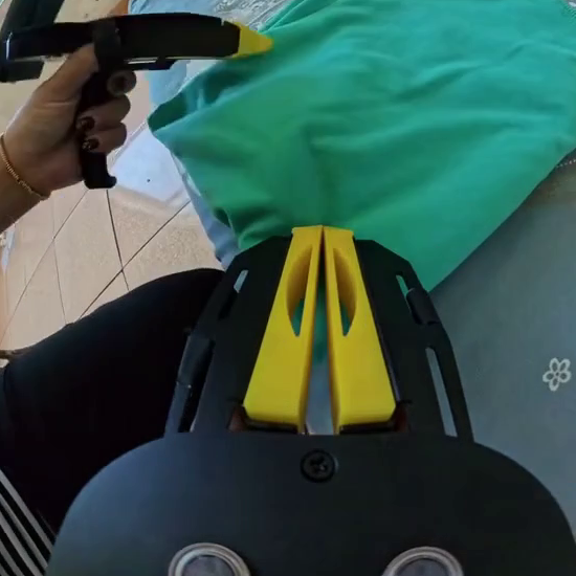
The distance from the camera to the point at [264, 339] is 0.078 m.
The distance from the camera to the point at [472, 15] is 0.137 m.
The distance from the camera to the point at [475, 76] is 0.137 m.
